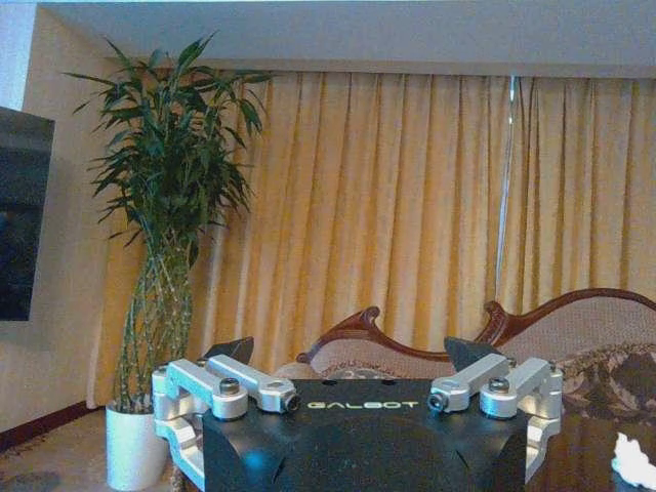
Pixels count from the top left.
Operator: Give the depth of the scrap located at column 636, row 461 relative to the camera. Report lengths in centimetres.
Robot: The scrap located at column 636, row 461 sits about 46.5 cm away.
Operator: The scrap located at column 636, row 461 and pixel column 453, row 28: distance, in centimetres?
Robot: About 201.5 cm, straight-line.
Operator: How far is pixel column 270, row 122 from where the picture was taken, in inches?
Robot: Around 103.3 in.
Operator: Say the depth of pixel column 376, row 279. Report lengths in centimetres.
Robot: Roughly 244.6 cm from the viewpoint.
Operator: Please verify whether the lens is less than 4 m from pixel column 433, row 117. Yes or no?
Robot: yes
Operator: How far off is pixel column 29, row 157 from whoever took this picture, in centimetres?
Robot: Close to 182.6 cm.
